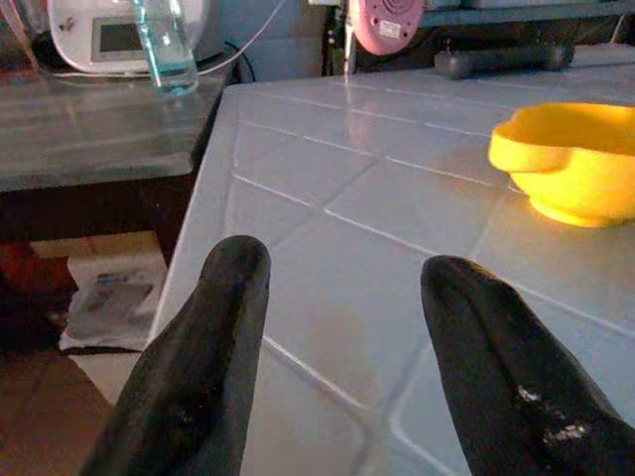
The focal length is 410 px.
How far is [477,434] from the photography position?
74 millimetres

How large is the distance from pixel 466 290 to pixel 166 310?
0.535ft

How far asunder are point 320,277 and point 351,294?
0.070 feet

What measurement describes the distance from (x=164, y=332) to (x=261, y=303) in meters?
0.027

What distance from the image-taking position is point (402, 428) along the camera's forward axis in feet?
0.461

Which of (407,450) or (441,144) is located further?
(441,144)

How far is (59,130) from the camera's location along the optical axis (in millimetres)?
474

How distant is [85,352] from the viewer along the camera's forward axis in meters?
0.809

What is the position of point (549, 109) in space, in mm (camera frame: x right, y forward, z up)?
(158, 274, 89)

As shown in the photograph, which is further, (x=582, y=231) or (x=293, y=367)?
(x=582, y=231)

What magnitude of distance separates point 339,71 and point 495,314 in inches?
28.98

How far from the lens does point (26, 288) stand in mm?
1008

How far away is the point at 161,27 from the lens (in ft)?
1.708

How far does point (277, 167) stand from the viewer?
0.342m

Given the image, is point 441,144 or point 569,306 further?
point 441,144

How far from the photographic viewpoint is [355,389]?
15.5 centimetres

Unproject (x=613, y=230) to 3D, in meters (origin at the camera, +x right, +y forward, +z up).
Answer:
(0.175, 0.236, 0.004)

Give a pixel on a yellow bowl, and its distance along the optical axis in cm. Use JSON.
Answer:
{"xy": [571, 160], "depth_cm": 20.8}
